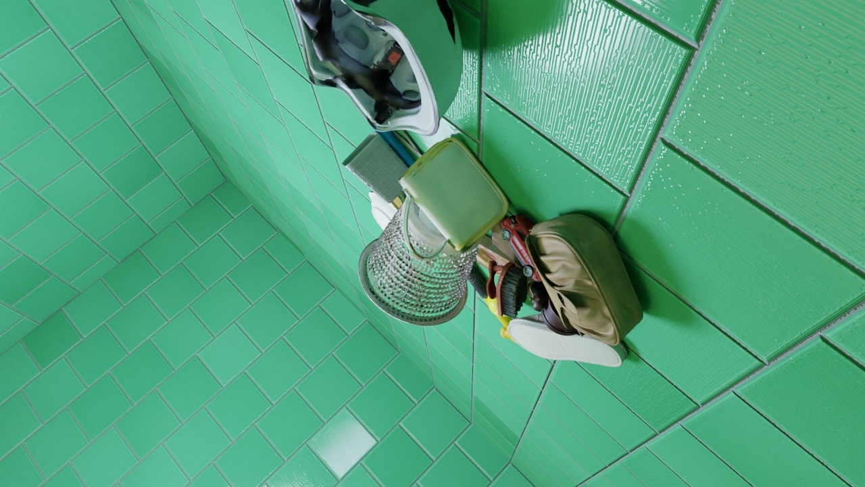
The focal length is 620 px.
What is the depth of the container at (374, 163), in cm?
121.6
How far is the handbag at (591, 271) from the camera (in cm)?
90.9
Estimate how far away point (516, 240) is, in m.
1.06
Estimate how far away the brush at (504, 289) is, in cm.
113.1
